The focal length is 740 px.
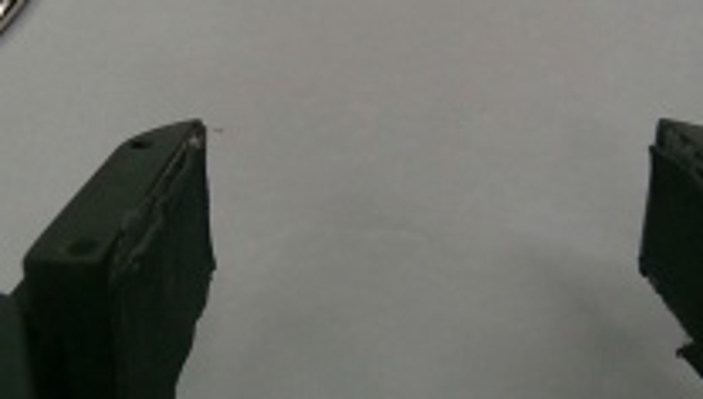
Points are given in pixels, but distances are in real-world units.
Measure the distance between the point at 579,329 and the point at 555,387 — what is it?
10 millimetres

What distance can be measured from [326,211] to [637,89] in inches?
2.53

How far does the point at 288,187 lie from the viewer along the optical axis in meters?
0.131

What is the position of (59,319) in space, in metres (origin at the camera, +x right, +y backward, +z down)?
(-0.026, -0.066, 0.010)

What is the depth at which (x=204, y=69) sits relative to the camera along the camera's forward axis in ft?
0.466

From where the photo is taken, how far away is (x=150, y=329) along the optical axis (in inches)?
2.89

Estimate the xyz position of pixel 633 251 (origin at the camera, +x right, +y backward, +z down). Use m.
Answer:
(0.048, -0.125, 0.009)

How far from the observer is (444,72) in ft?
0.463

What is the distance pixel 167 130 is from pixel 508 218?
0.065 metres

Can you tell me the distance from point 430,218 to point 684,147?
5.0 cm

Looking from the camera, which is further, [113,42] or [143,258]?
[113,42]

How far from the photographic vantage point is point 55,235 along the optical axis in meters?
0.069

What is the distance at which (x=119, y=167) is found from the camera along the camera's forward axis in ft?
0.263

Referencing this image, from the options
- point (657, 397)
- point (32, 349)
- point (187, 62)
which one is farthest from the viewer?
point (187, 62)

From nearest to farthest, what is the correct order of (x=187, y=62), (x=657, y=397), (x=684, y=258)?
(x=684, y=258)
(x=657, y=397)
(x=187, y=62)

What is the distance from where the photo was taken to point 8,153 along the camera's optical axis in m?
0.134

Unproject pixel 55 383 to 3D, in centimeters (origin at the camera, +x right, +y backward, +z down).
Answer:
(-2.6, -6.8, 1.6)

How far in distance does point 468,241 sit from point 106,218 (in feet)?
0.232

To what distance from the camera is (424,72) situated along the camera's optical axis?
0.141 metres

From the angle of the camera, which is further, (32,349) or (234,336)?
(234,336)

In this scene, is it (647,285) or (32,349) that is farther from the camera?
(647,285)

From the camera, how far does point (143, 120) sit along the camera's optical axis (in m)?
0.137
